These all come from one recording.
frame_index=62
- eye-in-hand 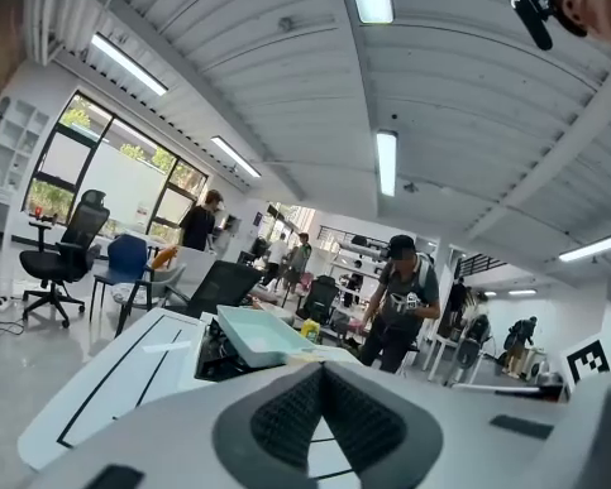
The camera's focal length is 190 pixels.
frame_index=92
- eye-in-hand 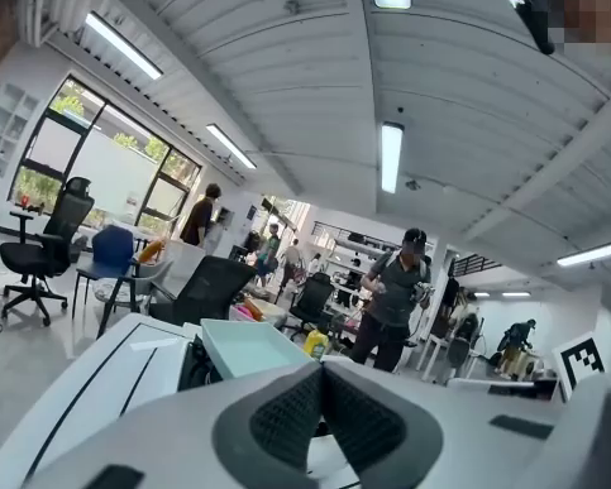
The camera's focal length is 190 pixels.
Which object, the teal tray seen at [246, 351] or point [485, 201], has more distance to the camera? point [485, 201]
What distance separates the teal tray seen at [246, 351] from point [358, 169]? 10.1 ft
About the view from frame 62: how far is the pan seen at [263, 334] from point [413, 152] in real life 8.4 ft
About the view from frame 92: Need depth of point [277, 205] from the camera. 15.3 ft
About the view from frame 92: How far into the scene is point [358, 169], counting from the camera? 9.5 ft
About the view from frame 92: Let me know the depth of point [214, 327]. 1.0 ft
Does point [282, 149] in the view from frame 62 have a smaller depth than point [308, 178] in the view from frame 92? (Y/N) Y
